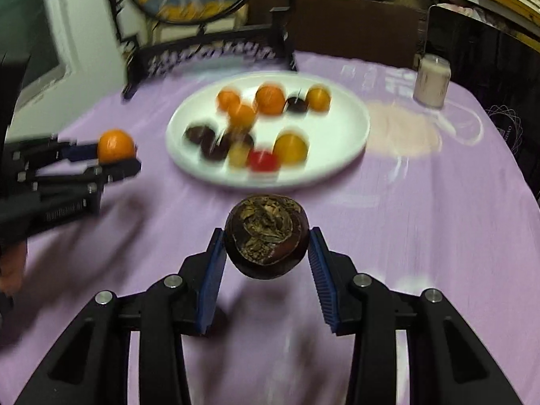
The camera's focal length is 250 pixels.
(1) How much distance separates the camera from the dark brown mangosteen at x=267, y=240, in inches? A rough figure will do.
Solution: About 4 in.
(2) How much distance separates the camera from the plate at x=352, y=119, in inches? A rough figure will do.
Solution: About 12 in.
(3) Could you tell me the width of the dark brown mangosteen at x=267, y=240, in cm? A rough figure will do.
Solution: Looks like 4 cm.
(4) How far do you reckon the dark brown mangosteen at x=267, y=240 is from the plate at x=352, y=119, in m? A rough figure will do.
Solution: About 0.25 m.
